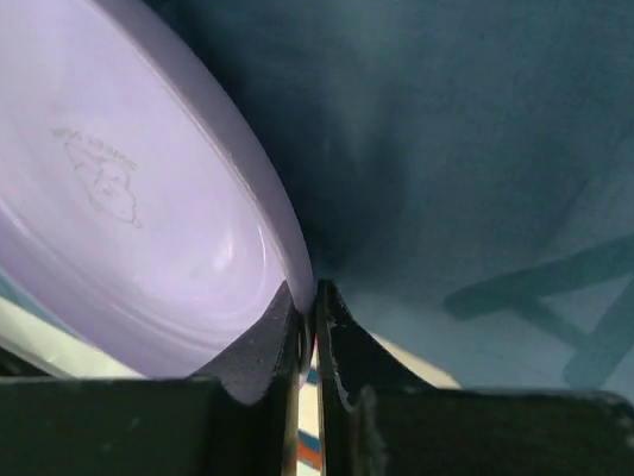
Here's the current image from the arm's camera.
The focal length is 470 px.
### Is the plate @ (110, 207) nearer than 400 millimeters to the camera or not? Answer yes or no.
Yes.

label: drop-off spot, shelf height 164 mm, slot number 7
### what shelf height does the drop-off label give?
the label gives a shelf height of 164 mm.

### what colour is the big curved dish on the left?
it's a pale pinkish lilac colour.

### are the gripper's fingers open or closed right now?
closed, pinching the dish's rim

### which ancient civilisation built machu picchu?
machu picchu was built by the inca.

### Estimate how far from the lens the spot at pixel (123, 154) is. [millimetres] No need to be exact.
152 millimeters.

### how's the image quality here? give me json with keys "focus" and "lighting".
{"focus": "soft and a bit blurry", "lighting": "dim"}

